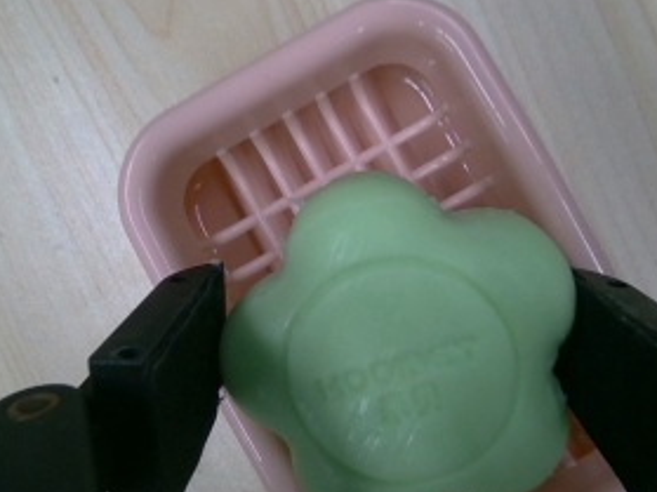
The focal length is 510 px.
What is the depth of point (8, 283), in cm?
14.0
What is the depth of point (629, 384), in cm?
7.4
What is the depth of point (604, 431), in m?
0.080
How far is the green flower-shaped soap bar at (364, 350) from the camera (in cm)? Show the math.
Actual size ≈ 5.0 cm
Edge pixels: (222, 341), (553, 362)
Size in pixels = √((553 − 222)² + (362 − 341)²) = 332 px
Distance from the camera = focal length × actual size ÷ size in pixels = 510 × 5.0 ÷ 332 = 7.7 cm
